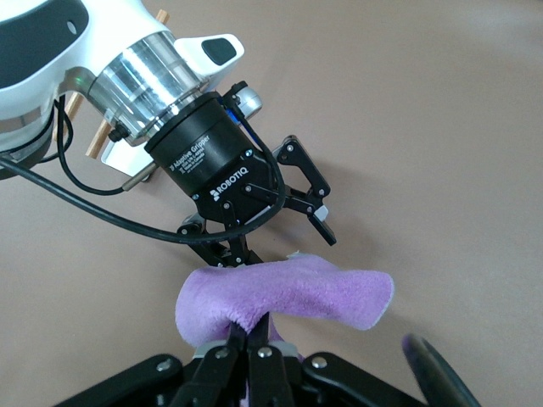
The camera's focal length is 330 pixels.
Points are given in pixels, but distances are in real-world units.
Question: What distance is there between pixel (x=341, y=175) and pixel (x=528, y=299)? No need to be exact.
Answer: Close to 26cm.

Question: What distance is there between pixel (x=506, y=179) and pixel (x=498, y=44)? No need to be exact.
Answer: Close to 19cm.

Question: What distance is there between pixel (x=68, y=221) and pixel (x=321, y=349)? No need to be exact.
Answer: Close to 47cm.

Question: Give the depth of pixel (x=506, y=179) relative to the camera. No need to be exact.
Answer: The camera is 40cm from pixel (x=506, y=179).

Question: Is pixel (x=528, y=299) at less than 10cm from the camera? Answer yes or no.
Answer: No

